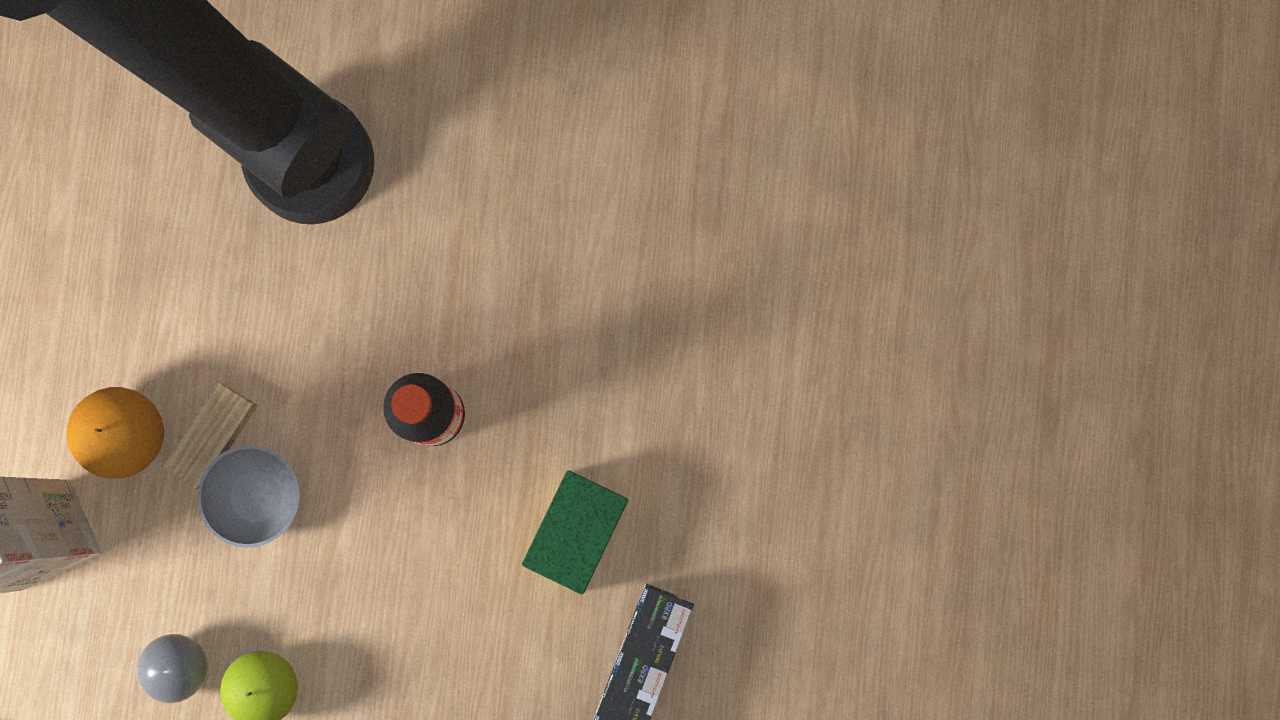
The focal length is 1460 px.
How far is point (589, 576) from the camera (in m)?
1.217
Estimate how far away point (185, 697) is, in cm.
120.8
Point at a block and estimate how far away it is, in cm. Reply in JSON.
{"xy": [210, 433], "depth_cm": 124.8}
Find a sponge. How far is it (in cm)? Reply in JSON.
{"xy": [575, 532], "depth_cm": 122.1}
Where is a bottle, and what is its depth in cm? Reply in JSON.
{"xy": [423, 410], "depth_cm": 114.0}
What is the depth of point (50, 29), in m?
1.301
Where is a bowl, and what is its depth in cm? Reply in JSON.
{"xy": [248, 496], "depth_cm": 125.8}
